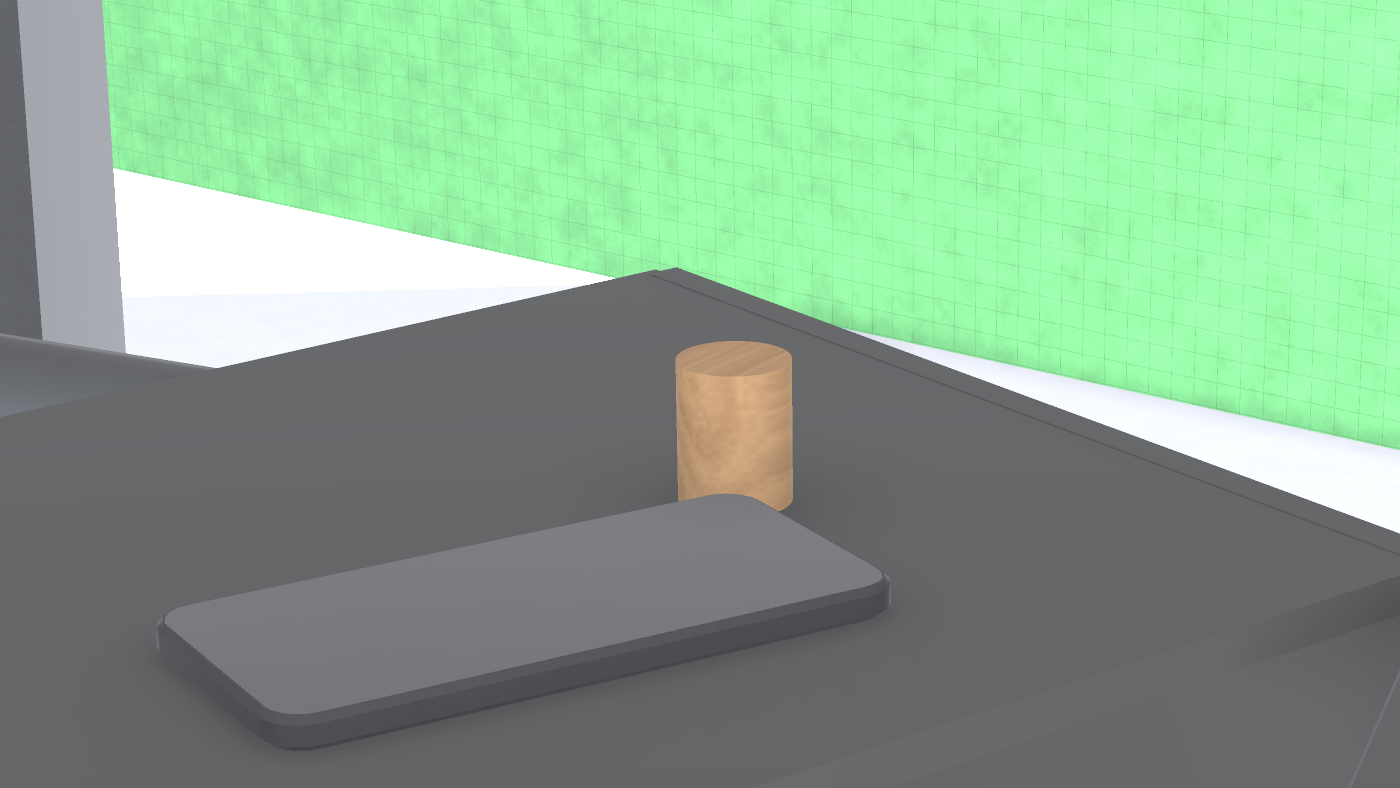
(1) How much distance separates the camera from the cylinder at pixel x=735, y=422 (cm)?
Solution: It's roughly 91.1 centimeters from the lens.
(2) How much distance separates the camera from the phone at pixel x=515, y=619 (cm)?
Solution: It's roughly 83.6 centimeters from the lens.
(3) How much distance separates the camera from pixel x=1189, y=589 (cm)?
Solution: It's roughly 86.9 centimeters from the lens.
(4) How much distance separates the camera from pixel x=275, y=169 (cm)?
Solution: It's roughly 630.0 centimeters from the lens.
